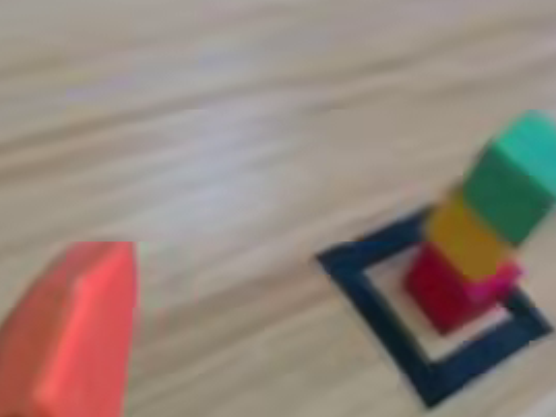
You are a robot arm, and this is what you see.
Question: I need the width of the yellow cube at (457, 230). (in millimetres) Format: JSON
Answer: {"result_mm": 41}

